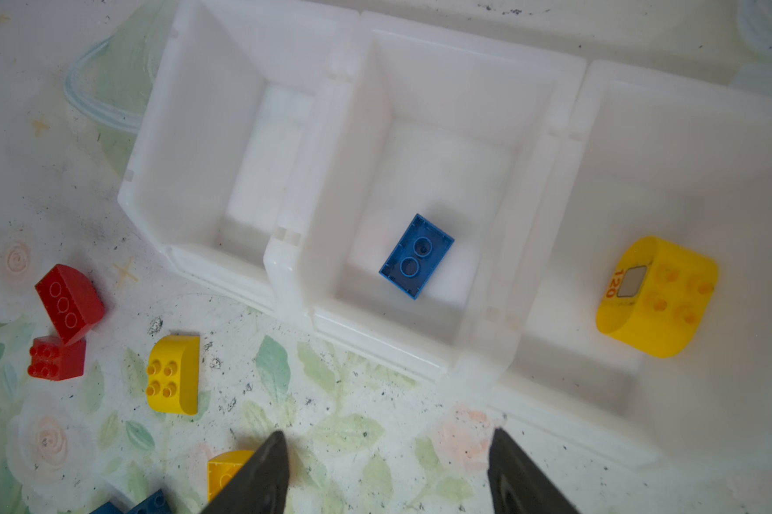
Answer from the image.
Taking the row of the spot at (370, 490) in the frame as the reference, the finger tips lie above it.
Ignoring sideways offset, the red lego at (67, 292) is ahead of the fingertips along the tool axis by 17 centimetres.
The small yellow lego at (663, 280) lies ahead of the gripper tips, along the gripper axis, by 8 centimetres.
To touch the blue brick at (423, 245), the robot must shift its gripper 3 centimetres to the right, 1 centimetre up and 13 centimetres forward.
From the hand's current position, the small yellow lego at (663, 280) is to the right.
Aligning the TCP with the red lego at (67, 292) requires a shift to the left.
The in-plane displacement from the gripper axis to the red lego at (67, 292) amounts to 29 centimetres to the left and 4 centimetres down.
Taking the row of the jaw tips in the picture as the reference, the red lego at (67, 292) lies above it.
